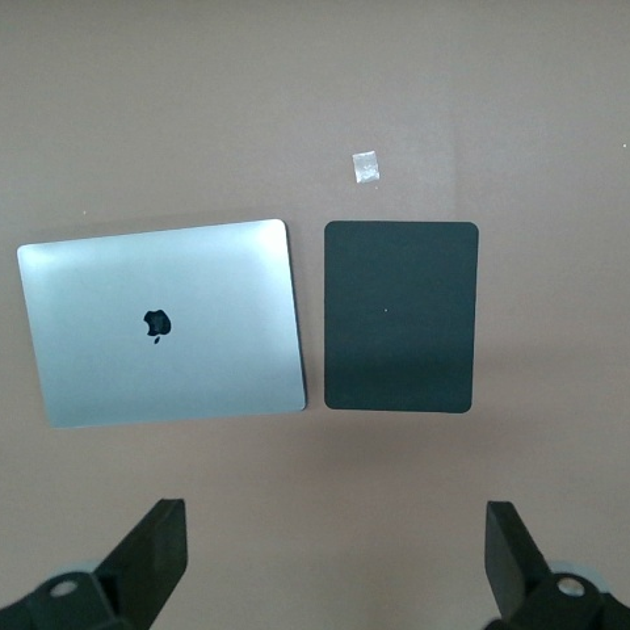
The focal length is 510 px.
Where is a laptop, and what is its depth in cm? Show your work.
Pixel: (171, 324)
Edge pixels: (32, 341), (294, 314)
Size in the image = √((294 - 32)² + (341 - 314)²) = 263 px
Physical size ≈ 30.6 cm
Distance = focal length × physical size / size in the image = 510 × 30.6 / 263 = 59.3 cm
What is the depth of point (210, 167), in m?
0.547
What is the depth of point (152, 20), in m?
0.528
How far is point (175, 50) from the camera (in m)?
0.531
